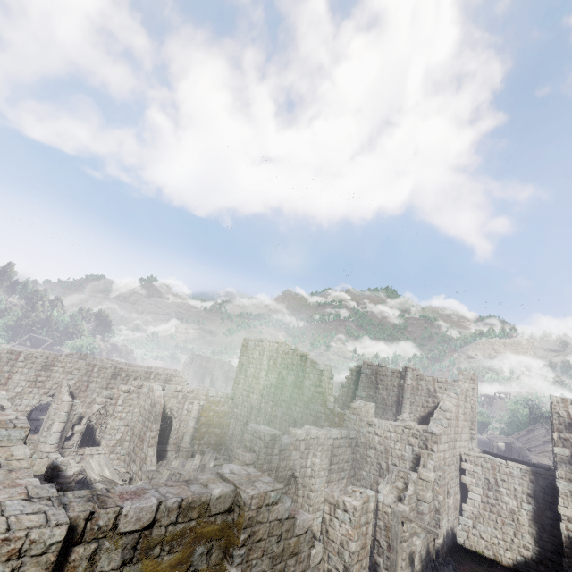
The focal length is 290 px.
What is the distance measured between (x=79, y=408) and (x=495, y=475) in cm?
3131

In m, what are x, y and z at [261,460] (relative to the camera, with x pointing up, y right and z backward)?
(-8.05, -1.13, -13.17)

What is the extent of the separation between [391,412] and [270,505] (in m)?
25.4

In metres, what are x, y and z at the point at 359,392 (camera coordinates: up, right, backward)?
(-11.10, 7.67, -29.73)

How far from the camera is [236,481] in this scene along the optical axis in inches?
271

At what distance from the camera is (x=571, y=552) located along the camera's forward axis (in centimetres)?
1542

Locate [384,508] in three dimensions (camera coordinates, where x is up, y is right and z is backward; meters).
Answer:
(-10.22, 4.55, -13.16)

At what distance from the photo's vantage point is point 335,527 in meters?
9.94

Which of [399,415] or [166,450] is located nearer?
[166,450]

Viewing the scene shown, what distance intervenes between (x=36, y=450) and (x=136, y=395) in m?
6.36

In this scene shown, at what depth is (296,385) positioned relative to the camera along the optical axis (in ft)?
84.6

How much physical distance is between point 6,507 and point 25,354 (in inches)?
894

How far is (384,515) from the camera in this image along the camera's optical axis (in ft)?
42.9

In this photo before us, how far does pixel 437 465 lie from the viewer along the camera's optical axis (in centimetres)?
1706

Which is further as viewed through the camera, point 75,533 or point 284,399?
point 284,399

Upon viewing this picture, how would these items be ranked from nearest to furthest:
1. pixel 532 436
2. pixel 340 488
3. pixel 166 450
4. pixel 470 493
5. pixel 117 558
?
pixel 117 558
pixel 340 488
pixel 470 493
pixel 166 450
pixel 532 436

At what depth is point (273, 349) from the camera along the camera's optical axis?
2859 centimetres

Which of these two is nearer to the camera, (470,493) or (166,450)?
(470,493)

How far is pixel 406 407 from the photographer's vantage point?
27281 millimetres

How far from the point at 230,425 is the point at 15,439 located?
981 inches

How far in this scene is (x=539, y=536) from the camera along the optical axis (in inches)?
675

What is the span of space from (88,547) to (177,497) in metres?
1.48

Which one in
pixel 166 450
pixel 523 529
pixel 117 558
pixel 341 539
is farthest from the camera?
pixel 166 450
